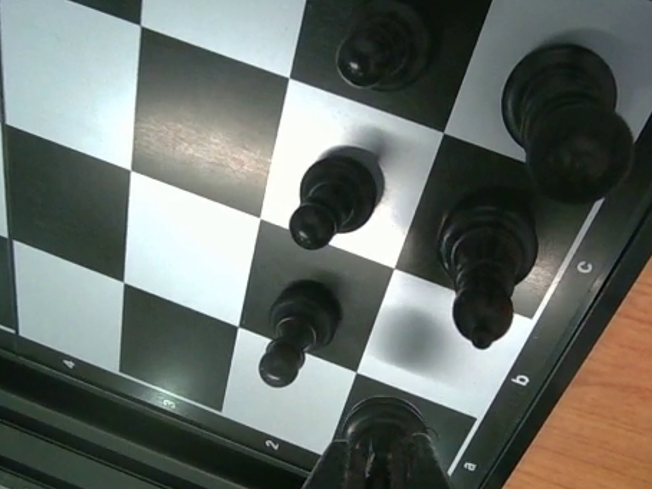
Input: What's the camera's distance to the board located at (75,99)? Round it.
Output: 13cm
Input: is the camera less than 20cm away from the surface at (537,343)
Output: yes
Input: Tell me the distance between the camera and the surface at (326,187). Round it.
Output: 11cm
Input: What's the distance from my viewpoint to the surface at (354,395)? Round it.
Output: 14cm
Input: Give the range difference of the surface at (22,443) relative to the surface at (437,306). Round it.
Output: 10cm
